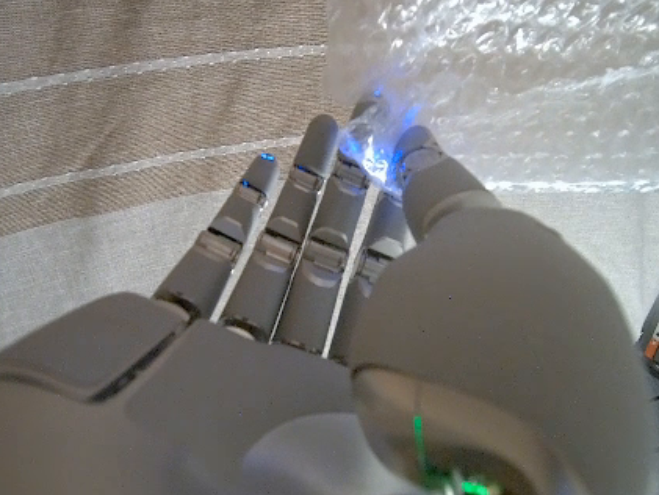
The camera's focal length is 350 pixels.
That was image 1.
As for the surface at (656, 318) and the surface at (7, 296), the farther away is the surface at (656, 318).
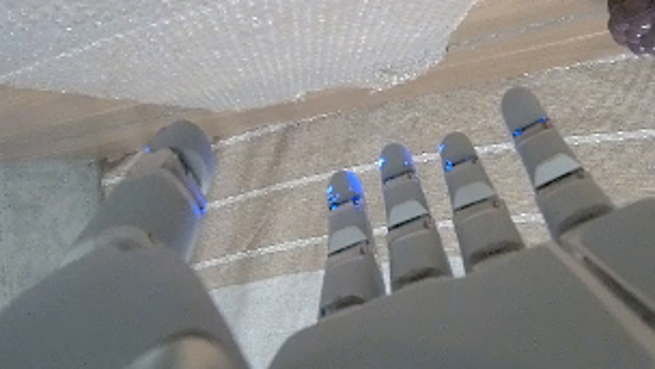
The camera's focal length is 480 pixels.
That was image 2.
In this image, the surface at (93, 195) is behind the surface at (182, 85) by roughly sixty-three centimetres.
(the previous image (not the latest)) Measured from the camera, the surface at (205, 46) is forty-five centimetres away.
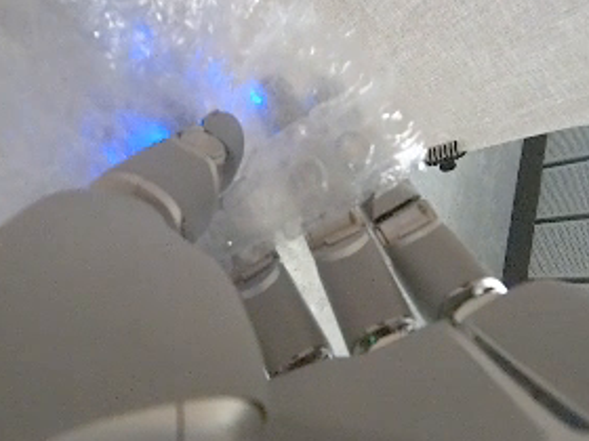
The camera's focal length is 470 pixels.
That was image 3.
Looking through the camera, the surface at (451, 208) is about one hundred forty-seven centimetres away.
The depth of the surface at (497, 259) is one hundred fifty-six centimetres.
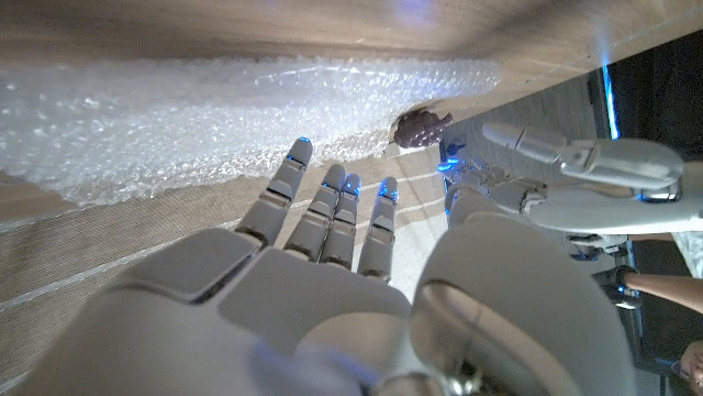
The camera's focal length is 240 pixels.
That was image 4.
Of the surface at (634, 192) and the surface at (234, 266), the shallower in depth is the surface at (234, 266).
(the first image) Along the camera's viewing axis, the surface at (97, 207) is fifty centimetres out.
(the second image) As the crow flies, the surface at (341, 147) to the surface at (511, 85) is thirty-two centimetres.
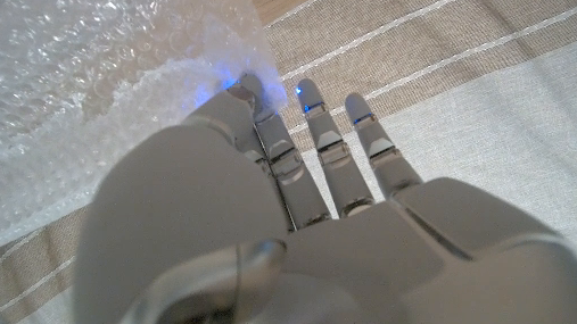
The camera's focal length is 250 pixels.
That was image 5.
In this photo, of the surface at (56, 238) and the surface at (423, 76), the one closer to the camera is the surface at (423, 76).
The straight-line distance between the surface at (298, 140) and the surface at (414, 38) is thirty-one centimetres.
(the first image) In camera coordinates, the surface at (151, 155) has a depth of forty-nine centimetres.
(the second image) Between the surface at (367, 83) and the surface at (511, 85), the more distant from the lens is the surface at (511, 85).
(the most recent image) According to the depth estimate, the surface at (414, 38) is fifty-two centimetres from the camera.
